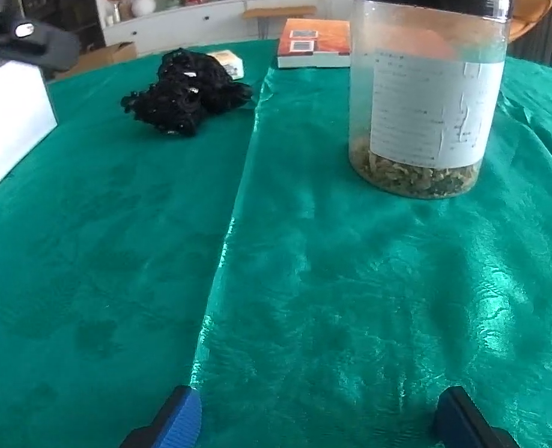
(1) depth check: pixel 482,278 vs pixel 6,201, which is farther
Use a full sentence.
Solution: From the camera's viewpoint, the farther of pixel 482,278 and pixel 6,201 is pixel 6,201.
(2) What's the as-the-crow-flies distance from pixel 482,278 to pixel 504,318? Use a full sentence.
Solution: The distance separating pixel 482,278 and pixel 504,318 is roughly 2.2 cm.
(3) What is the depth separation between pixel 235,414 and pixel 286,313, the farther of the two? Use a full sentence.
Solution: With pixel 235,414 set to zero depth, pixel 286,313 sits at 3.0 cm.
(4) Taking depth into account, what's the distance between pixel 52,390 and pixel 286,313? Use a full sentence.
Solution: Measured point to point, pixel 52,390 and pixel 286,313 are 10.3 cm apart.
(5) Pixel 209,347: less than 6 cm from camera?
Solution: No
